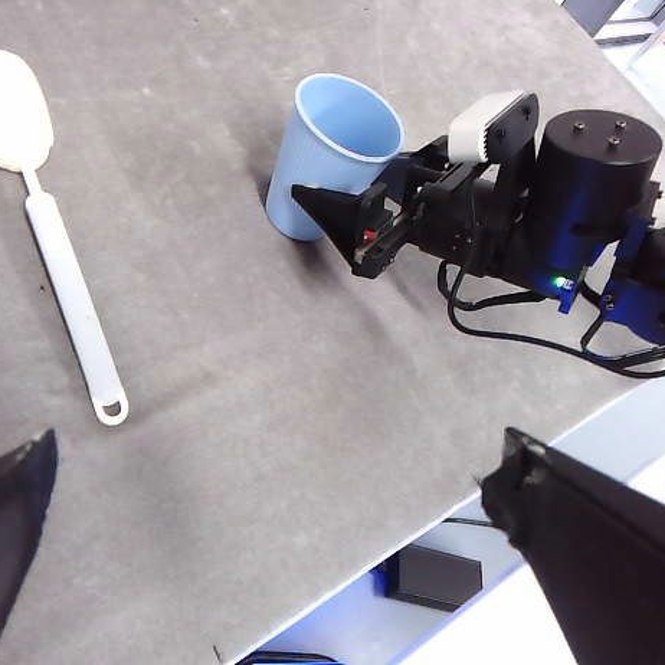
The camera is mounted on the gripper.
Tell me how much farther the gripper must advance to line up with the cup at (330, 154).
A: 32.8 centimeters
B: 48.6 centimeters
A
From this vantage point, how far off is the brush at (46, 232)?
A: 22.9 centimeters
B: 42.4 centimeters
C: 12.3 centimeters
B
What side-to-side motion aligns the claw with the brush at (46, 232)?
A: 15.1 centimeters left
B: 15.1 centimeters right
A
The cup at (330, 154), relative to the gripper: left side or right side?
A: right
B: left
A
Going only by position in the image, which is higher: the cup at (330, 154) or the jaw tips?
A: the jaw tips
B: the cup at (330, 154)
B
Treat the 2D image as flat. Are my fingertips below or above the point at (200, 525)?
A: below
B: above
B
